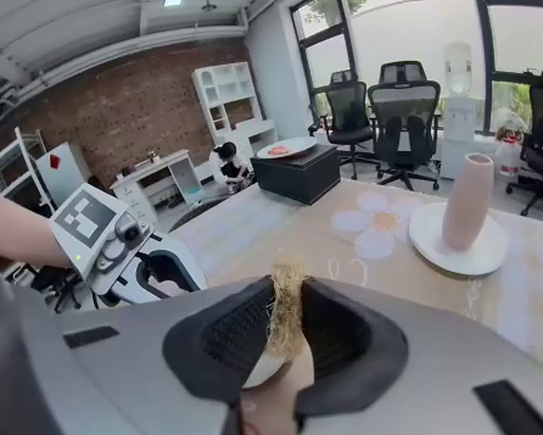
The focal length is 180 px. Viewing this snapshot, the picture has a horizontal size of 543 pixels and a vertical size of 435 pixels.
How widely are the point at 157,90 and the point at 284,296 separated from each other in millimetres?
3466

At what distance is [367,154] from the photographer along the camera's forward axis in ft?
6.670

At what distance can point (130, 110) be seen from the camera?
85.64 inches

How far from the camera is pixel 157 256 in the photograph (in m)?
0.212

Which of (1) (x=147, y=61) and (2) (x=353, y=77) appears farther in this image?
(1) (x=147, y=61)

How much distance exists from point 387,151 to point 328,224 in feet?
4.504

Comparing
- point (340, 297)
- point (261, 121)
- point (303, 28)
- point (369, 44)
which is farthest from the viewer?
point (261, 121)

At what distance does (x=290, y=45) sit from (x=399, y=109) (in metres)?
2.290

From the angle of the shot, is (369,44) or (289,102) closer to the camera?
(369,44)

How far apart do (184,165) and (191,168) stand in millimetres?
125

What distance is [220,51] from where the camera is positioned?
8.102 feet

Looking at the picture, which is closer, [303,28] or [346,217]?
[346,217]

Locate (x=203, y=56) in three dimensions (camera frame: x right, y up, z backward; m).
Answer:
(-1.252, 2.694, -2.373)

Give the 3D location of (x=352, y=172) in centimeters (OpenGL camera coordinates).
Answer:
(100.0, 54.1, -208.2)

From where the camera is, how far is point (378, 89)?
0.974 m

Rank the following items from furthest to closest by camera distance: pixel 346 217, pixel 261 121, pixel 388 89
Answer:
pixel 261 121, pixel 388 89, pixel 346 217

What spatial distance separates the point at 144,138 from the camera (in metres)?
2.448

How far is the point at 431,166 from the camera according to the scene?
1547 mm

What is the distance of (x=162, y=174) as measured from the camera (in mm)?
2682

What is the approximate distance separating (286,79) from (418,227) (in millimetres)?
3199

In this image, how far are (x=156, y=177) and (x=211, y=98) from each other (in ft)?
5.165

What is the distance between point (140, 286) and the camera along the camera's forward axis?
0.179 metres

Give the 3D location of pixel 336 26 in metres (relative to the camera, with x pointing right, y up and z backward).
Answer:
(0.846, 2.599, -1.605)
